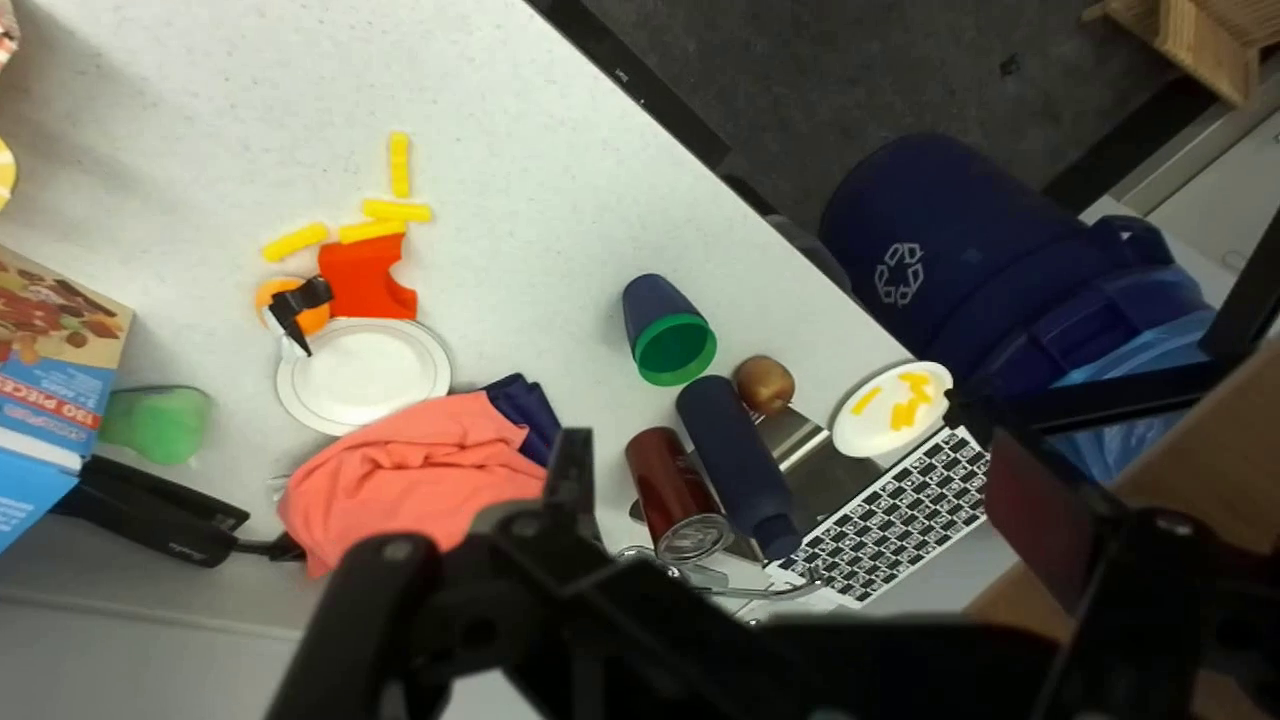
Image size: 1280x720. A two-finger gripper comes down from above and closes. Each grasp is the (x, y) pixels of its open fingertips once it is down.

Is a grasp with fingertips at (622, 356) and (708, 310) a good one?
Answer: Yes

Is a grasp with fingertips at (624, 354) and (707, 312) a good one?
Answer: Yes

